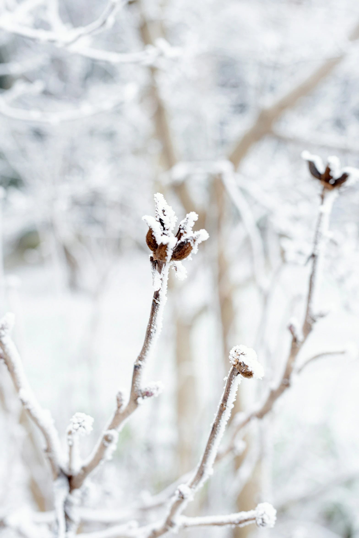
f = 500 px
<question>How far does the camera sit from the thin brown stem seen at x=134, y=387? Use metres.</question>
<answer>0.225 m</answer>
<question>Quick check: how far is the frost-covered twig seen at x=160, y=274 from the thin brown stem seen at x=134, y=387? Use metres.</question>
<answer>0.065 m</answer>
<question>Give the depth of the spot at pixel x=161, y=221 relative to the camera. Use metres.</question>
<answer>0.184 m</answer>
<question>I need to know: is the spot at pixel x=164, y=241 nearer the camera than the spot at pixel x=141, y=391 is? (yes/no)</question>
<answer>yes</answer>
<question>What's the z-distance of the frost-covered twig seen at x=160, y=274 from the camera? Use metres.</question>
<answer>0.188 m</answer>
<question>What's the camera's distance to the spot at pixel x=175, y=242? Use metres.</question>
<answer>0.178 m</answer>
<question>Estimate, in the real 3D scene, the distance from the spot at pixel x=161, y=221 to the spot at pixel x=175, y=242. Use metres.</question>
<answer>0.011 m</answer>
